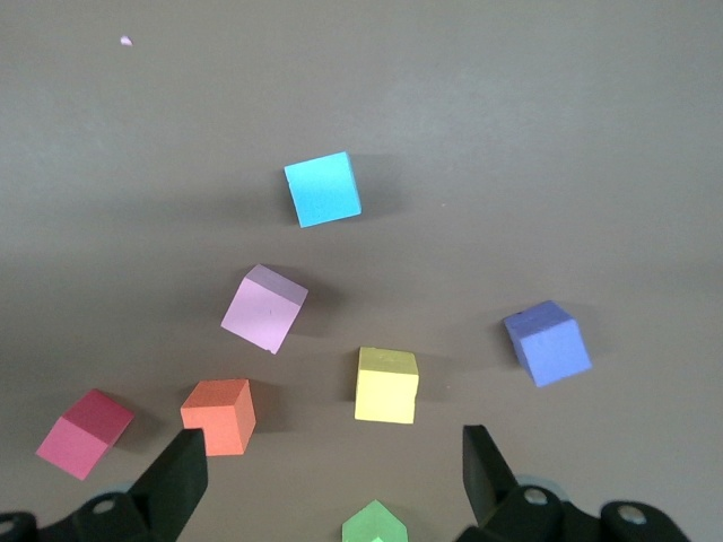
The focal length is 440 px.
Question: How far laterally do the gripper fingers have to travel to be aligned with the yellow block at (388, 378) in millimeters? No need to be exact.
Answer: right 39 mm

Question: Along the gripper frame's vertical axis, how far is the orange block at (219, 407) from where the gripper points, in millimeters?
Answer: down 118 mm

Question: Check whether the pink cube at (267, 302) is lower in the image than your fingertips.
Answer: no

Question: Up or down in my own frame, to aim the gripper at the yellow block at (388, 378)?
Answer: down

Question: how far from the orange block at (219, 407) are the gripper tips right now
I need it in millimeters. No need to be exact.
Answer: 343 mm

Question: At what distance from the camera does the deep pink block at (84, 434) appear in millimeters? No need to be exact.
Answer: 475 mm

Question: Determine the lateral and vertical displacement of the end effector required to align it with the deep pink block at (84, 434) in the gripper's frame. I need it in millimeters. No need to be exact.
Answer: left 293 mm, then down 153 mm

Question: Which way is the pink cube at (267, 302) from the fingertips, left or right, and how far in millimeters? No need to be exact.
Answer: left 83 mm

